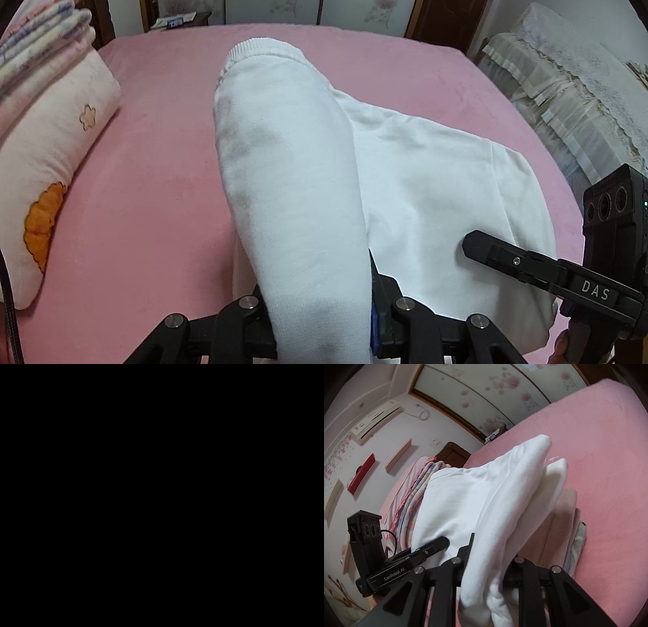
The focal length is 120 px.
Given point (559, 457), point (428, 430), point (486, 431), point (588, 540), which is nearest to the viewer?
point (588, 540)

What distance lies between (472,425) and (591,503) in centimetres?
223.8

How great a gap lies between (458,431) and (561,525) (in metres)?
2.165

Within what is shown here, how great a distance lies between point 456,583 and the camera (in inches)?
2.47

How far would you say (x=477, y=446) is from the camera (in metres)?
2.025

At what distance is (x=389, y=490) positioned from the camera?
1062mm

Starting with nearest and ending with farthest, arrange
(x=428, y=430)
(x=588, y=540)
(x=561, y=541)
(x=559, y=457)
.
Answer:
(x=561, y=541) → (x=588, y=540) → (x=559, y=457) → (x=428, y=430)

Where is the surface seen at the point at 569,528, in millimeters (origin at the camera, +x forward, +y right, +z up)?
(144, 116, -34)

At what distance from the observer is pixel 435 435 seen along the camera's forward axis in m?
1.535

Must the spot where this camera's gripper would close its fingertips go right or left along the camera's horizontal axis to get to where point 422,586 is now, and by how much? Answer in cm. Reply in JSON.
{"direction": "left", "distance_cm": 3.8}

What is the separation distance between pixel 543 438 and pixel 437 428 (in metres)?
2.055

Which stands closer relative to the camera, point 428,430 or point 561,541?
point 561,541

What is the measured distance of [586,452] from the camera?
0.308 metres

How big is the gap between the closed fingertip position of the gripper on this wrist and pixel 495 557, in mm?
61

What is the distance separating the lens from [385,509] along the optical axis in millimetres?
597

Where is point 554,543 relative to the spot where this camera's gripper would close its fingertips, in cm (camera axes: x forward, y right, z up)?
(1.7, 9.2, -1.8)

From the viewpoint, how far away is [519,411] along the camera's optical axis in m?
1.392

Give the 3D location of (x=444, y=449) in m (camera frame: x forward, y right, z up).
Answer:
(1.492, -0.572, 0.735)

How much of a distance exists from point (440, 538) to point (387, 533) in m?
0.616

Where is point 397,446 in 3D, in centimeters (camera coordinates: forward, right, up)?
(116.0, -115.1, 74.2)

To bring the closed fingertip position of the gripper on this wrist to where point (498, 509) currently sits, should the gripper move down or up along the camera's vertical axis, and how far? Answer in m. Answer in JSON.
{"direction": "up", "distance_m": 0.033}

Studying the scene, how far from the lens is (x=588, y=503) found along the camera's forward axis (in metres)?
0.248

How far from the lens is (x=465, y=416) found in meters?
1.734

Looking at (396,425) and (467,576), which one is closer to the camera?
(467,576)

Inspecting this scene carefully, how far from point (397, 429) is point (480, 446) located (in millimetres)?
1470

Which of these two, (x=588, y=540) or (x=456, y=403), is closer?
(x=588, y=540)

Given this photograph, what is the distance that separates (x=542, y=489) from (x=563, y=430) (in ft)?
2.040
